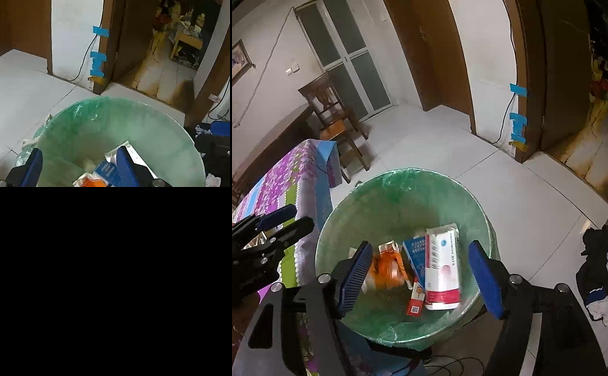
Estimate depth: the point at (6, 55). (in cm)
170 cm
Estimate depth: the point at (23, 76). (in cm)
144 cm
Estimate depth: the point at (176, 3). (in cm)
351 cm
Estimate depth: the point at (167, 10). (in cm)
349 cm
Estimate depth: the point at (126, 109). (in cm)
30 cm
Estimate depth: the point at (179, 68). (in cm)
221 cm
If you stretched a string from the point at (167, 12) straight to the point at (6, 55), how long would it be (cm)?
342 cm
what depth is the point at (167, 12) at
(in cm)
350 cm
